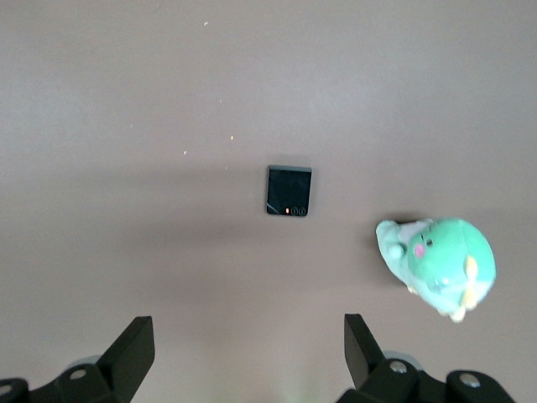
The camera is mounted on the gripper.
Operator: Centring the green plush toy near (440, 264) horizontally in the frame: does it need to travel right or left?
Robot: left
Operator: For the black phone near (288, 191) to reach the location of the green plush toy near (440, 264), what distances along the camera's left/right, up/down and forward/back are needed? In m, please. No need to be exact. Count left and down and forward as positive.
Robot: [-0.18, +0.10, -0.14]
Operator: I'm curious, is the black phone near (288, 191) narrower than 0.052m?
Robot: no
